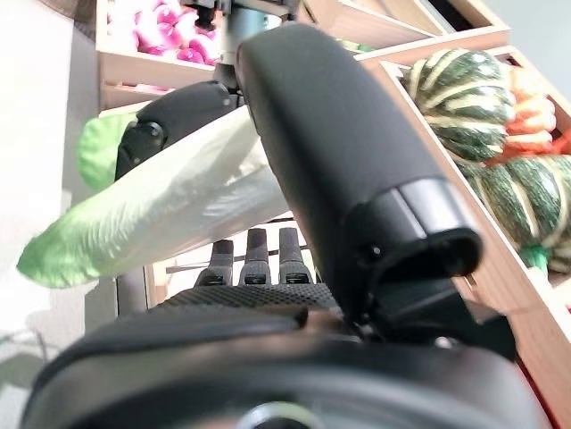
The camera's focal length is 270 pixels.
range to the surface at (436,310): 57 mm
